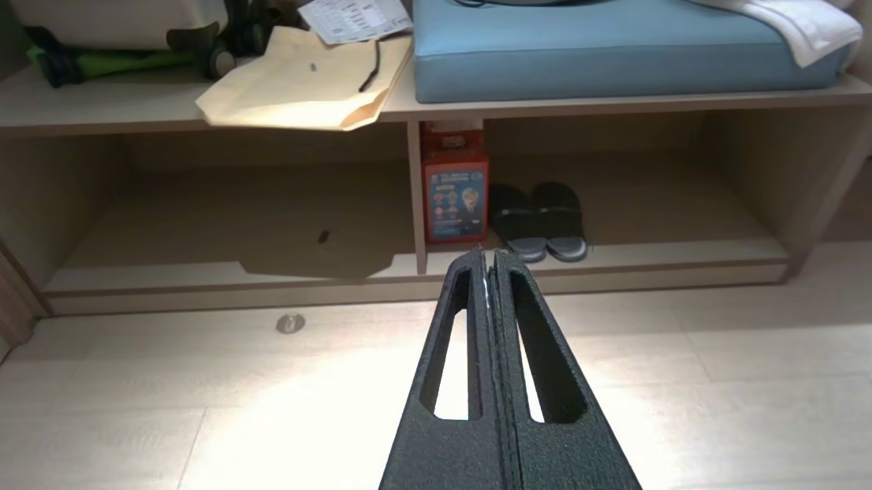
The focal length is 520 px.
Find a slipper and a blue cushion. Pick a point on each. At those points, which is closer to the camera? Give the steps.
Slipper: at (554, 198), depth ≈ 122.0 cm
Blue cushion: at (610, 48), depth ≈ 81.5 cm
Compare the depths: 81.5 < 122.0
Answer: blue cushion
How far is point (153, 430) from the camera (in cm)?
88.7
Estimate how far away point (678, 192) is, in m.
1.279
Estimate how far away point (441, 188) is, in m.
1.058
